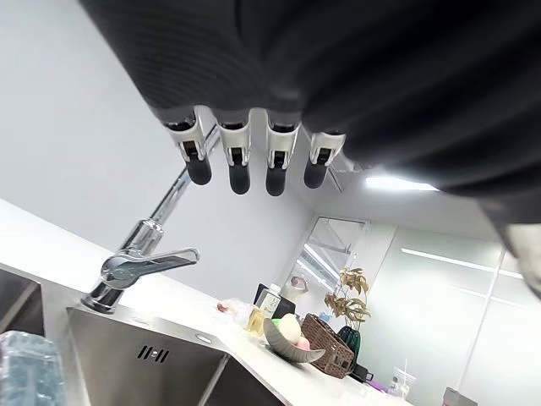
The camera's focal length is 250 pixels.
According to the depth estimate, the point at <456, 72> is 49 millimetres from the camera.
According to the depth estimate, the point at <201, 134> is 137 millimetres from the camera.
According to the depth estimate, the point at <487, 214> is 88 millimetres from the camera.
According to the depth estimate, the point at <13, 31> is 906 millimetres from the camera.
